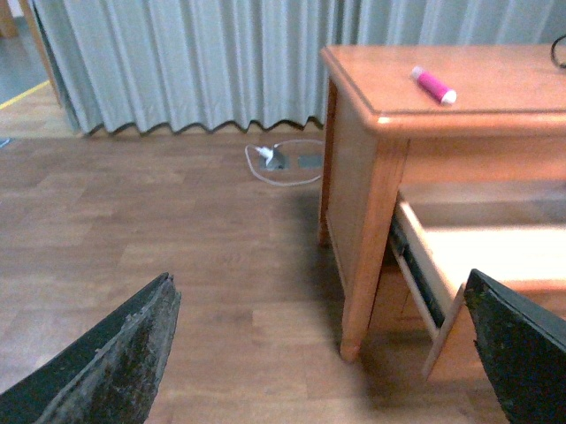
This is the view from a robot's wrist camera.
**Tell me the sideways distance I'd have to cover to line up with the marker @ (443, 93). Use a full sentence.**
The lateral offset of the marker @ (443, 93) from the gripper fingertips is 17.5 cm to the right.

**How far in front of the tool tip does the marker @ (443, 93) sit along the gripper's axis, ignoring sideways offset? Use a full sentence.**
The gripper's remaining advance to be level with the marker @ (443, 93) is 34.0 cm.

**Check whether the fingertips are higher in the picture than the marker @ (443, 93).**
No.

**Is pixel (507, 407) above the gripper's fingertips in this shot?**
No.

